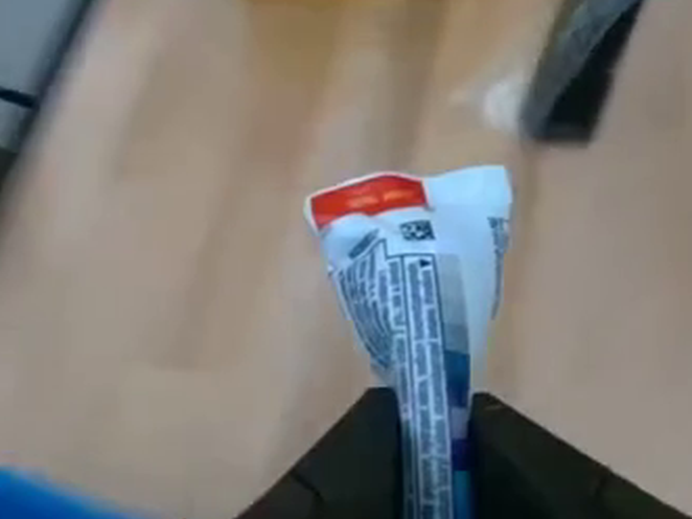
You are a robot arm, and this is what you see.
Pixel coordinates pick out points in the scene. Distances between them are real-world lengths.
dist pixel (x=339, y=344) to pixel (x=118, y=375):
8 cm
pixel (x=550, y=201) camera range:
23 cm
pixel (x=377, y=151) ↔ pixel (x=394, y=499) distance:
19 cm
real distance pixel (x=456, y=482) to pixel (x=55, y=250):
24 cm
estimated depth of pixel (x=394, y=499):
8 cm
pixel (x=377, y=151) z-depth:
26 cm
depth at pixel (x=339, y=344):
23 cm
